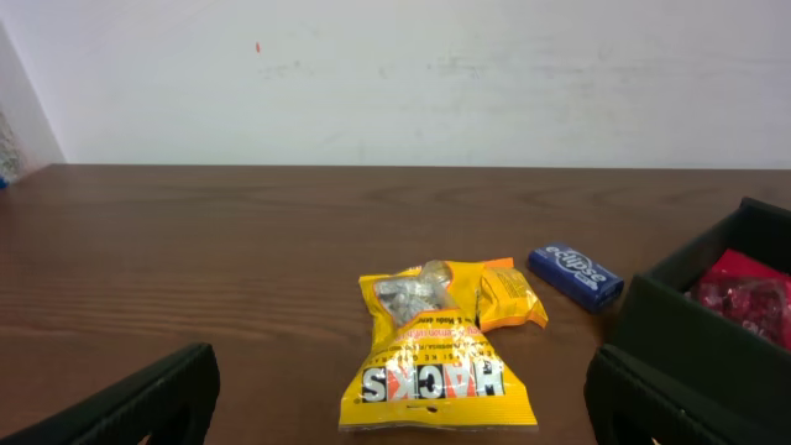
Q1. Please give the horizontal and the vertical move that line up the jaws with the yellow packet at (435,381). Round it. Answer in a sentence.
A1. You'd go 2 centimetres to the right and 12 centimetres down.

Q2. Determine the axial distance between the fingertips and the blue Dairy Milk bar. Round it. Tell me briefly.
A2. 23 centimetres more.

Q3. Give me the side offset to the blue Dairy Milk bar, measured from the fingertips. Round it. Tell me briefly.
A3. 15 centimetres to the right, roughly.

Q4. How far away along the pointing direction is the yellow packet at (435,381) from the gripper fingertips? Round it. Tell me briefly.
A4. 11 centimetres or so.

